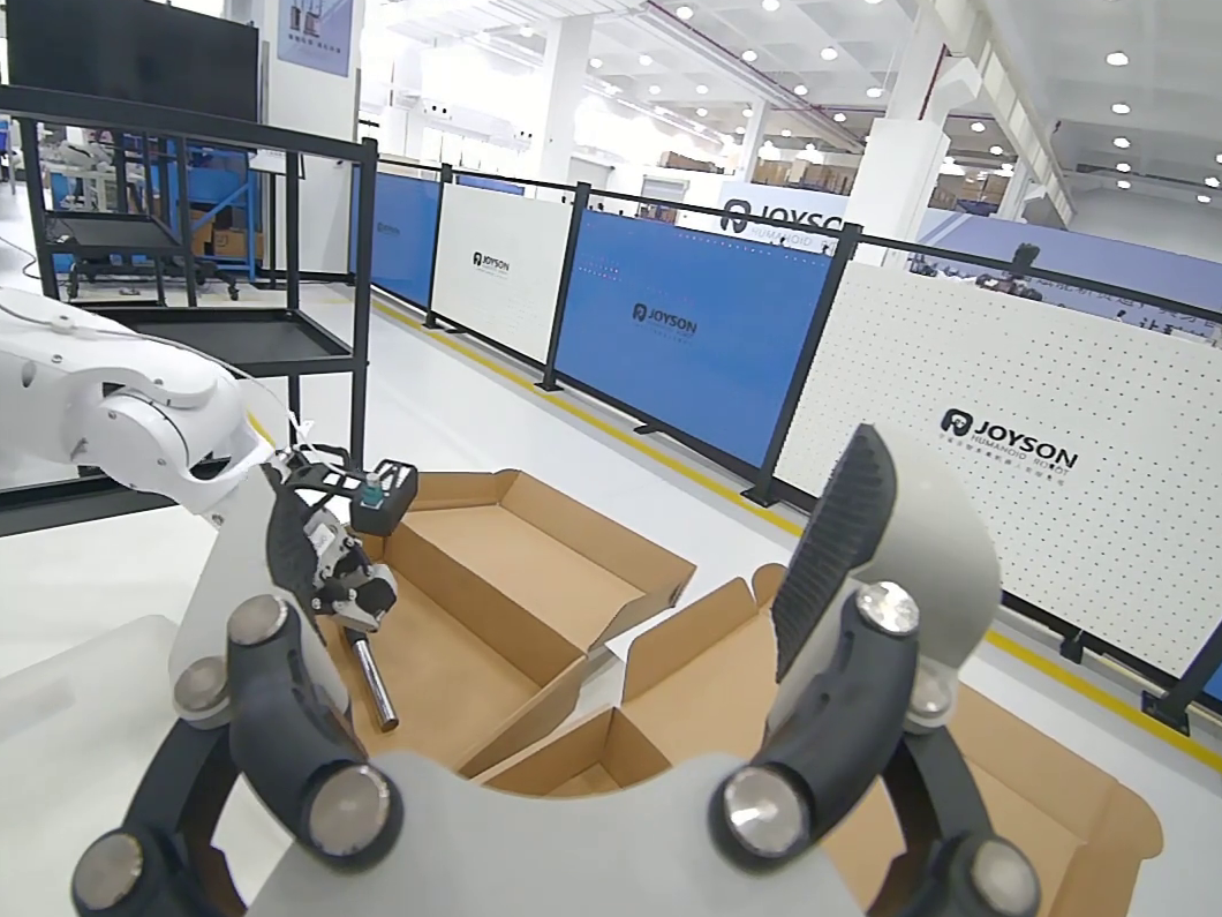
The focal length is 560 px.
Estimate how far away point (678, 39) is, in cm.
508.4
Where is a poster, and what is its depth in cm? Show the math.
Location: (314, 37)
Edge pixels: (280, 3), (353, 7)
Size in pixels = √((353 − 280)² + (7 − 3)²) = 73 px
Real size ≈ 33.0 cm
Distance from the camera = focal length × real size / size in pixels = 560 × 33.0 / 73 = 253.2 cm
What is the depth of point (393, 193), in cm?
382.1
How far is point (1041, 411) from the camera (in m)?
1.441
